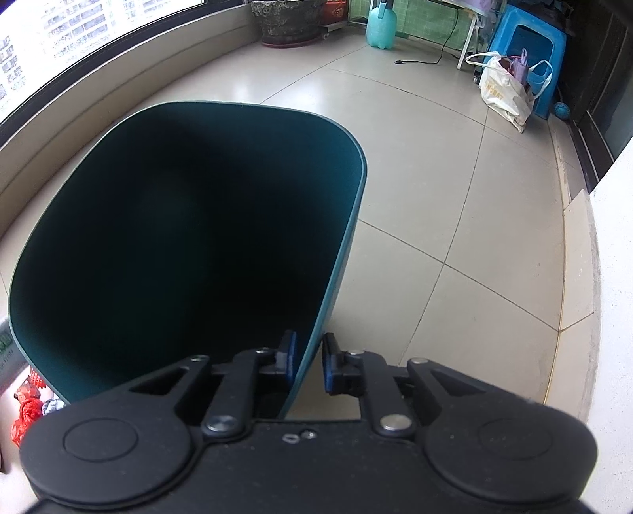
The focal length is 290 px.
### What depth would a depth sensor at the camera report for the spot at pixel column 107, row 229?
It's about 17.8 cm away.

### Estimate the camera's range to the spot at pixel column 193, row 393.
6.7 cm or so.

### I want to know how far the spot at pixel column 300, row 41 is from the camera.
Depth: 94.4 cm.

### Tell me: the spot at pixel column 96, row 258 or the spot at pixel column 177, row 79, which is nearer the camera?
the spot at pixel column 96, row 258

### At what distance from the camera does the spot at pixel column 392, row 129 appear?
Roughly 62.8 cm from the viewpoint.

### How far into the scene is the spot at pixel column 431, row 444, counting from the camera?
Close to 4.7 cm.

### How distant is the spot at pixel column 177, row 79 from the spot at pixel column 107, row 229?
I'd say 97.8 cm.

